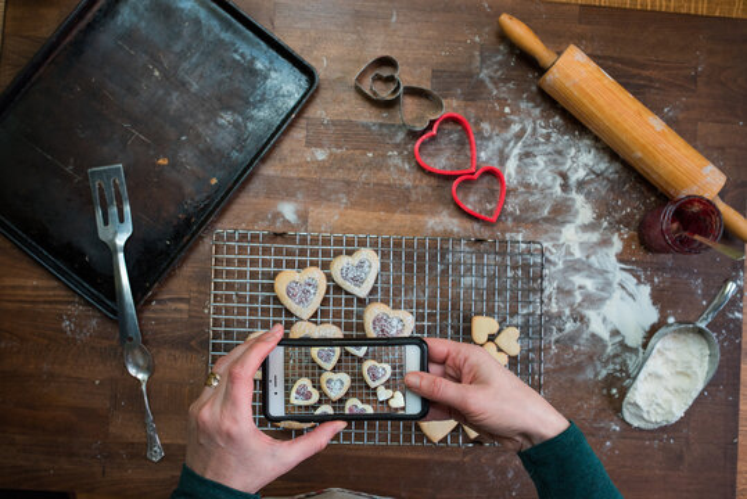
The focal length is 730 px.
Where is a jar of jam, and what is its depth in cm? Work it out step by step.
Location: (681, 223)
Edge pixels: (639, 234), (719, 216)
Size in pixels = √((719 − 639)² + (234 − 216)²) = 82 px
Physical size ≈ 8.8 cm
Distance = focal length × physical size ÷ size in pixels = 730 × 8.8 ÷ 82 = 78.3 cm
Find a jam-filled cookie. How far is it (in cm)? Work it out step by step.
Location: (301, 290)
Edge pixels: (275, 290), (326, 290)
Size in pixels = 326 − 275 = 51 px
Physical size ≈ 5.4 cm
Distance = focal length × physical size ÷ size in pixels = 730 × 5.4 ÷ 51 = 77.3 cm
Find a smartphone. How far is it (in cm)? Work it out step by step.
Location: (343, 380)
Edge pixels: (262, 384), (427, 368)
Size in pixels = √((427 − 262)² + (384 − 368)²) = 166 px
Physical size ≈ 16.8 cm
Distance = focal length × physical size ÷ size in pixels = 730 × 16.8 ÷ 166 = 73.9 cm
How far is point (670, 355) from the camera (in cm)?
79.5
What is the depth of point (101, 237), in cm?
76.2
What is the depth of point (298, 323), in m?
0.761
